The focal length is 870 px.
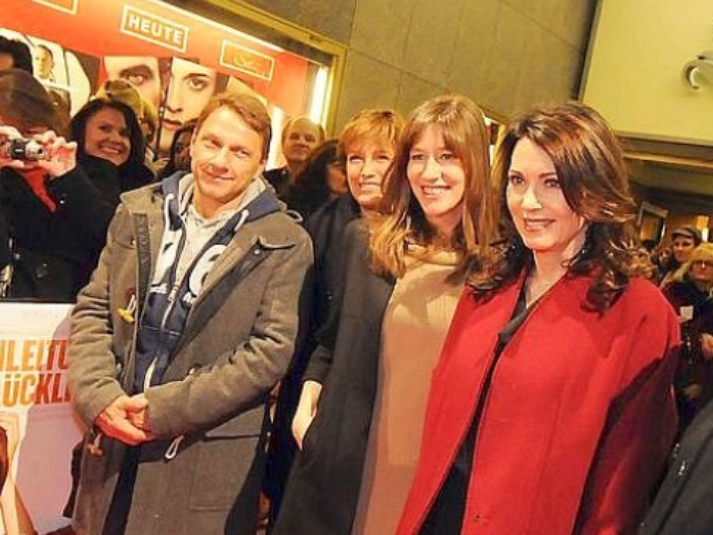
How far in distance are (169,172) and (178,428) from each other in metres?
1.95

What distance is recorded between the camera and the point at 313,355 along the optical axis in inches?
89.8

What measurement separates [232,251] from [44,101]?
0.81 m

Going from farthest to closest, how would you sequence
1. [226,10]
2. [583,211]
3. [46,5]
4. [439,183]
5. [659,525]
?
[226,10]
[46,5]
[439,183]
[583,211]
[659,525]

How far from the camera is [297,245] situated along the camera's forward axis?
7.57ft

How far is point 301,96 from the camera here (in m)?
6.33

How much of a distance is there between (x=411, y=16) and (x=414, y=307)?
5.54 m

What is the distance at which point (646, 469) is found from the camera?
1.52 meters

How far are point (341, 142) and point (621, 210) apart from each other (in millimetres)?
1390

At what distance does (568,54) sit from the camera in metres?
9.15

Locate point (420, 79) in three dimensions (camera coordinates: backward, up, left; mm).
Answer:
(-7364, 1552, -533)

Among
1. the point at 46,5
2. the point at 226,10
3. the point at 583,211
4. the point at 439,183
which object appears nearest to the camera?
the point at 583,211

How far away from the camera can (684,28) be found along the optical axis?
8769 millimetres

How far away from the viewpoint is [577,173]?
1.63m

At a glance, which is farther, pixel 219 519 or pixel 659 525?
pixel 219 519

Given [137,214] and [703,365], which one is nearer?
[137,214]

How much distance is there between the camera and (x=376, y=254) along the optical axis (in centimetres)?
212

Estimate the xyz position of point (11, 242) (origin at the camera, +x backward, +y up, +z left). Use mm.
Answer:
(-2388, 65, 932)

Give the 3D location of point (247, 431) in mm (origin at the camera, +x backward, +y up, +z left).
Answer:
(-2253, -429, 285)

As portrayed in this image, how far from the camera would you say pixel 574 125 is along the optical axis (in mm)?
1646

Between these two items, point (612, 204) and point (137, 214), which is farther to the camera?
point (137, 214)

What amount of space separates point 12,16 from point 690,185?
856cm

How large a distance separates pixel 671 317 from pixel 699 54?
7830 millimetres
